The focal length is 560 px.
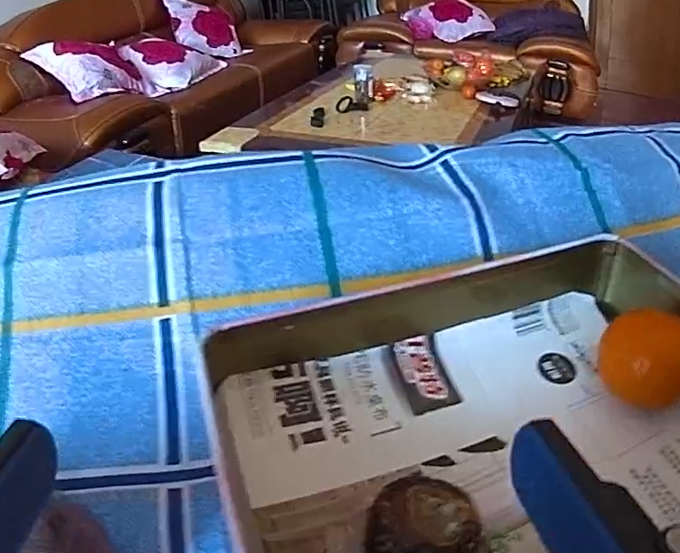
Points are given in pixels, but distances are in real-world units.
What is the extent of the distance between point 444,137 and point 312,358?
1322mm

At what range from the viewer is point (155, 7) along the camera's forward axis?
2628 millimetres

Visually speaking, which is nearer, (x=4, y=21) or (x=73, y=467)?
(x=73, y=467)

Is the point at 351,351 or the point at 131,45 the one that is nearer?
the point at 351,351

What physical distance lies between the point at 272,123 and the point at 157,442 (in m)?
1.46

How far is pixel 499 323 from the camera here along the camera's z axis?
25.0 centimetres

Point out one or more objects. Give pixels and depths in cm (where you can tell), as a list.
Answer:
- shallow pink-rimmed metal tin (247, 517)
- dark brown shrivelled fruit (423, 524): 15.2 cm
- blue checked bench cloth (115, 281): 24.5 cm

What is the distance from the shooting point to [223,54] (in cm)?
270.7

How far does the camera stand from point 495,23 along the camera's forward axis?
10.127 ft

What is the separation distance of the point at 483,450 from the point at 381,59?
7.799ft

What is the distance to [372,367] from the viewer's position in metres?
0.23

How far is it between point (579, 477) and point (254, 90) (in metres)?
2.59

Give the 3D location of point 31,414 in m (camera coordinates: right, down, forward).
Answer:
(-0.131, 0.061, 0.206)

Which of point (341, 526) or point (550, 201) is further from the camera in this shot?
point (550, 201)

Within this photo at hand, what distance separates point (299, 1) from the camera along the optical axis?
3.50 metres

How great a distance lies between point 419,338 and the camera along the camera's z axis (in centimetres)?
23.9

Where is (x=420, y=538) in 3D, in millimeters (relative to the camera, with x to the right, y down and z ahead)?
(25, 77, 149)

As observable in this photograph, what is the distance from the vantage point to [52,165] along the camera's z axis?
1.49 metres
